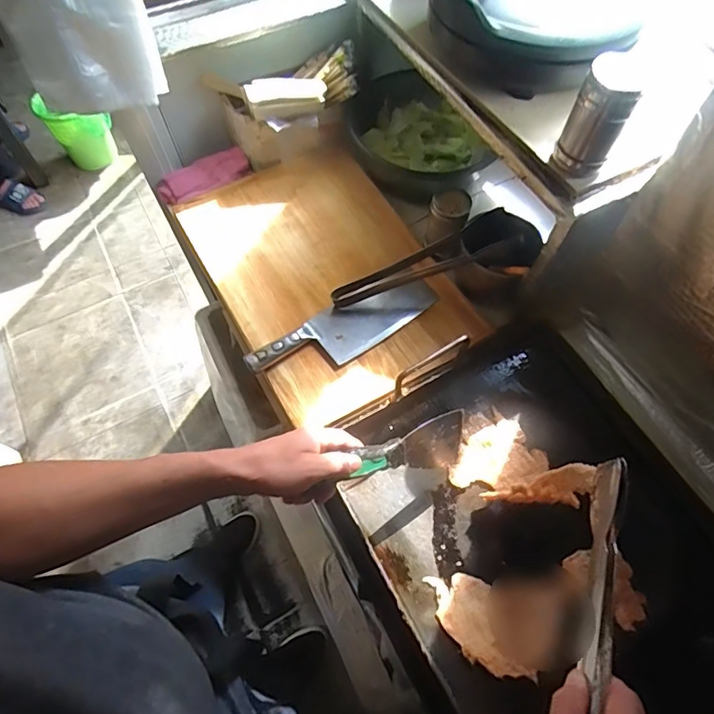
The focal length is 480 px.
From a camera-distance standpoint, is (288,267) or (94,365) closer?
(288,267)

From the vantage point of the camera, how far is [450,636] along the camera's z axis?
1.862 feet

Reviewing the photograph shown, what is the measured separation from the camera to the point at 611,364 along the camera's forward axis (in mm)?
758

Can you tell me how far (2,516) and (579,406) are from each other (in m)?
0.839

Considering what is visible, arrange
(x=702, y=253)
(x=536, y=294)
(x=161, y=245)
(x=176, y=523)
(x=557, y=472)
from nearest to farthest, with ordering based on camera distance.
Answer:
1. (x=557, y=472)
2. (x=702, y=253)
3. (x=536, y=294)
4. (x=176, y=523)
5. (x=161, y=245)

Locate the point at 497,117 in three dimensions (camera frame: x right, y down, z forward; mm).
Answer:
(194, -329, 665)

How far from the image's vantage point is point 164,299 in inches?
68.11

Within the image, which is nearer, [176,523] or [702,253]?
[702,253]

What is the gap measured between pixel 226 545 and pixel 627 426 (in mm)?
1059

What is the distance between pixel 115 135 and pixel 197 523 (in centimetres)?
163.5

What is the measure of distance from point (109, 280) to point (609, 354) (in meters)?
1.690

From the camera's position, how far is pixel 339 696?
1.126 metres

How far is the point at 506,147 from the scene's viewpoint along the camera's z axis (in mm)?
644

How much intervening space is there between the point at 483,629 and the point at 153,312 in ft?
5.029

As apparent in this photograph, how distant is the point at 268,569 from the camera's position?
1322mm

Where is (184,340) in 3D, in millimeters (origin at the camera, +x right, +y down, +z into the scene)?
(-582, -56, 1634)

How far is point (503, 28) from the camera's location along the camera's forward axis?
0.586 m

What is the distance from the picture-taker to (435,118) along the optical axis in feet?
3.052

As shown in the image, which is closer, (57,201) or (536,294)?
(536,294)

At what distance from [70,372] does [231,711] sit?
4.956 feet

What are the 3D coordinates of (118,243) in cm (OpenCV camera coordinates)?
(-94.9, -45.4, 192.2)

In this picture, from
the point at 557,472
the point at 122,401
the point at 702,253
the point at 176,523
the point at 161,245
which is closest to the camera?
the point at 557,472

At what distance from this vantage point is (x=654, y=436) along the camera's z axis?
71.0 centimetres
